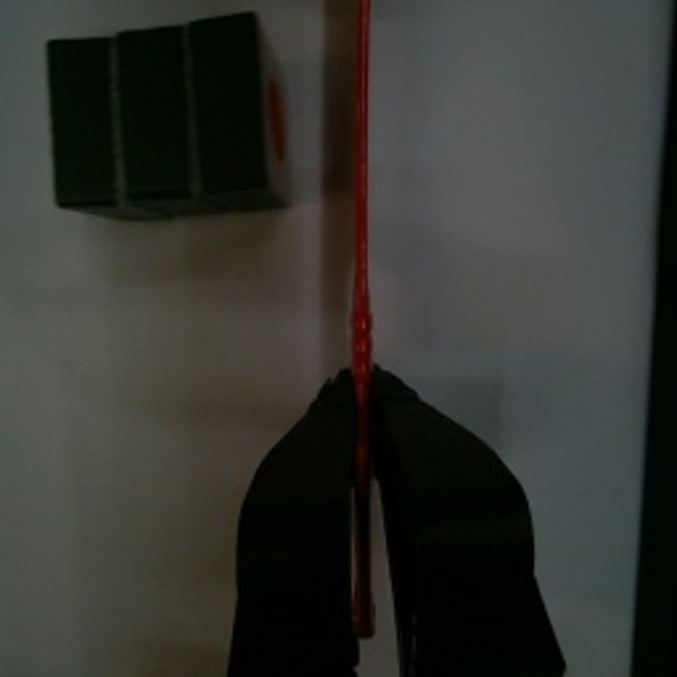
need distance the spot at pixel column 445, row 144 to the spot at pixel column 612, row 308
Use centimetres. 7.7 cm.
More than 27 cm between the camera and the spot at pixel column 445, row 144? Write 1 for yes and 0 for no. 0
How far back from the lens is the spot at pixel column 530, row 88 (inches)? 5.9 in.
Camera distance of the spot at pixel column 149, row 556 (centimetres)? 17.4 cm.
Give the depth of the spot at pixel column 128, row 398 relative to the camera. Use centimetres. 17.0 cm.
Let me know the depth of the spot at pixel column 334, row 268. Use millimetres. 157 mm.
